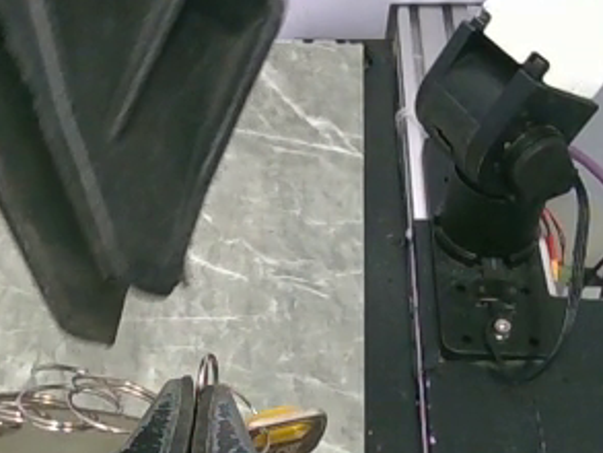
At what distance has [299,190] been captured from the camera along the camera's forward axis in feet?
1.95

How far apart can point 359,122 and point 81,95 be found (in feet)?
1.62

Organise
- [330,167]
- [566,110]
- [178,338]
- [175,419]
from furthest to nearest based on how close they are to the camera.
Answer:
1. [330,167]
2. [178,338]
3. [566,110]
4. [175,419]

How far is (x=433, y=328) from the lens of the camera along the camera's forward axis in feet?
1.66

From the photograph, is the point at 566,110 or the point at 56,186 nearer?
the point at 56,186

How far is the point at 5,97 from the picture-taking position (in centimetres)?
19.1

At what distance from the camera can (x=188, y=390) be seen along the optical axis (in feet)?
0.46

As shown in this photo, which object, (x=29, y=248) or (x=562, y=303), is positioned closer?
(x=29, y=248)

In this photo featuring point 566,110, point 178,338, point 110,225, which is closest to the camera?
point 110,225

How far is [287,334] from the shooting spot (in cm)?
50.3

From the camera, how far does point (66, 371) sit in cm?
47.7

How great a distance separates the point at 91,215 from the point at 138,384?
1.087 feet

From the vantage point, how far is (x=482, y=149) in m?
0.45

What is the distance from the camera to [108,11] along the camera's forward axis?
177 mm

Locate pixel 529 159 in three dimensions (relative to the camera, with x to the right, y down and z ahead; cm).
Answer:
(12.0, -3.4, 44.2)

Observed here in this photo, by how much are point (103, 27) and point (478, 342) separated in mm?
366

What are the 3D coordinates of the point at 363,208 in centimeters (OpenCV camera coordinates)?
(4.3, -1.1, 58.4)

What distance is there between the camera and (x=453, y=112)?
18.08 inches

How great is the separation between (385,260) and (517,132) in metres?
0.14

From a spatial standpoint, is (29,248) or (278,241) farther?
(278,241)

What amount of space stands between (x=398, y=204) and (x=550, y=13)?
0.19 m

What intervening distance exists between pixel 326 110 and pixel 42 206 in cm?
48.8

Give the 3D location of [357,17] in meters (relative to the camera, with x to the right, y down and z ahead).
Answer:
(0.049, -0.190, 0.768)
